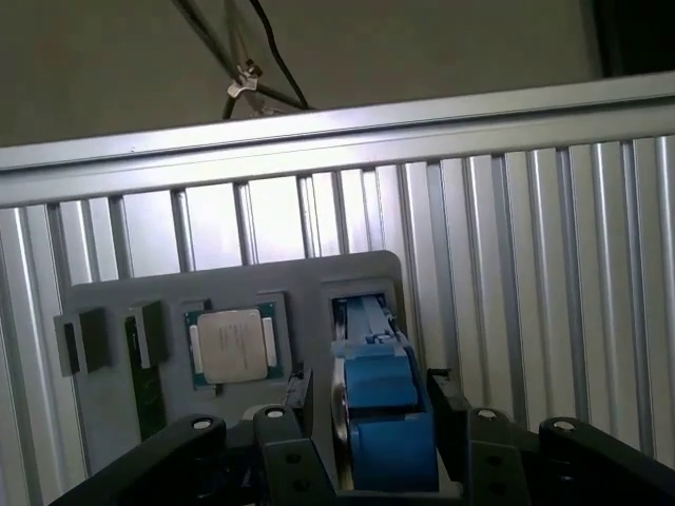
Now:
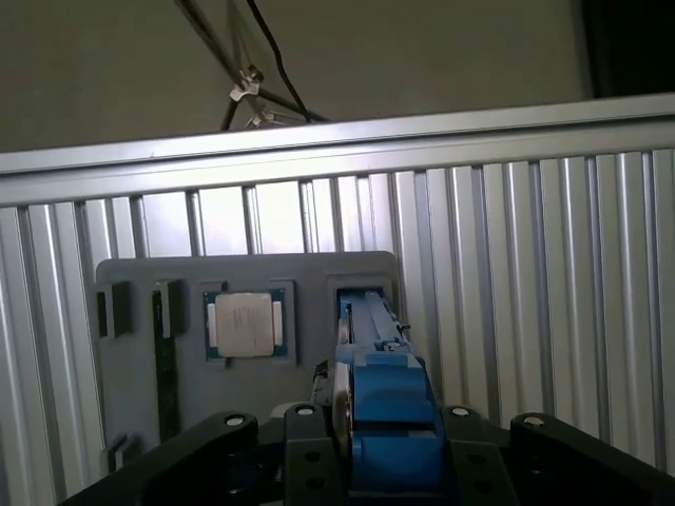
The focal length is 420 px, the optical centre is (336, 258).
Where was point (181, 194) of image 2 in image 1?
[166, 193]
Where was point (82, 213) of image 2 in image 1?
[57, 216]
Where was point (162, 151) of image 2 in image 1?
[144, 145]
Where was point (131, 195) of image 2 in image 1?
[110, 195]
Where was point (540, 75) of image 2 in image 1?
[550, 64]
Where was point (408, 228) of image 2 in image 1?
[421, 226]
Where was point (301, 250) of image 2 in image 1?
[300, 255]
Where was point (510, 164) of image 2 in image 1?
[535, 152]
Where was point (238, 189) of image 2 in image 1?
[229, 186]
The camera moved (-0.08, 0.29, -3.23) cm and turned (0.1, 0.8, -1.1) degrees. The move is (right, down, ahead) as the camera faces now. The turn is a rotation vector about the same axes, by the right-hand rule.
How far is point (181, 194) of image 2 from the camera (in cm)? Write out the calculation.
Same point in image 1: (166, 193)
Lens distortion: small
With the camera's turn undone = (166, 193) rotated by (-0.1, -0.8, 1.1) degrees = (160, 190)
Parallax in x = 160 − 181 = -21 px
Pixels from centre = 160 − 336 = -176 px
Depth = (focal length × move right − pixels from centre × move ahead) / parallax = (420 × (-0.08) − (-176) × (-3.23)) / (-21) = (-33.6 − 568.48) / (-21) = -602.08 / (-21) = 28.7 cm
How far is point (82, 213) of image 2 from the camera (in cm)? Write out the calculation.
Same point in image 1: (57, 216)
Lens distortion: small
With the camera's turn undone = (57, 216) rotated by (-0.1, -0.8, 1.1) degrees = (49, 211)
Parallax in x = 49 − 82 = -33 px
Pixels from centre = 49 − 336 = -287 px
Depth = (focal length × move right − pixels from centre × move ahead) / parallax = (420 × (-0.08) − (-287) × (-3.23)) / (-33) = (-33.6 − 927.01) / (-33) = -960.61 / (-33) = 29.1 cm
